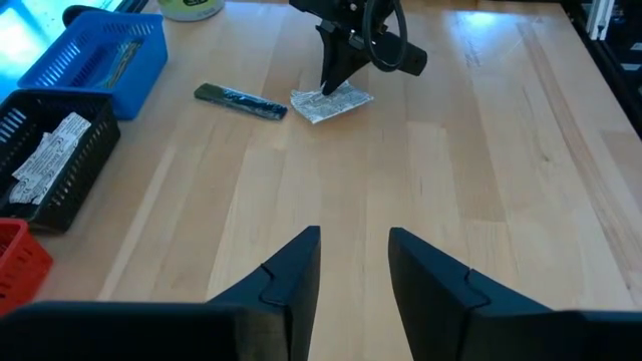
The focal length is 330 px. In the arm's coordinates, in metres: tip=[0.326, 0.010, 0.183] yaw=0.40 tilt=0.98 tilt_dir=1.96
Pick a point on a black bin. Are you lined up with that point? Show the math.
Black bin: at (34, 110)
Where the gripper would land if lowered straight down: (333, 345)
Offset right in the image ~ -0.335 m
Offset up in the image ~ 0.233 m
Image right, in the arm's axes = (cos(yaw), sin(yaw)) = (cos(0.40), sin(0.40)) = (0.921, 0.389)
Image up, in the arm's axes = (-sin(yaw), cos(yaw)) = (-0.389, 0.921)
Move = offset right * image right + offset up * image up = -0.335 * (0.921, 0.389) + 0.233 * (-0.389, 0.921) = (-0.399, 0.084) m
Goal = tip + move = (0.326, 0.010) + (-0.399, 0.084) = (-0.073, 0.094) m
Distance to move = sqrt((-0.399)**2 + 0.084**2) = 0.408 m
Lined up (within 0.02 m)? 0.408 >= 0.02, so no
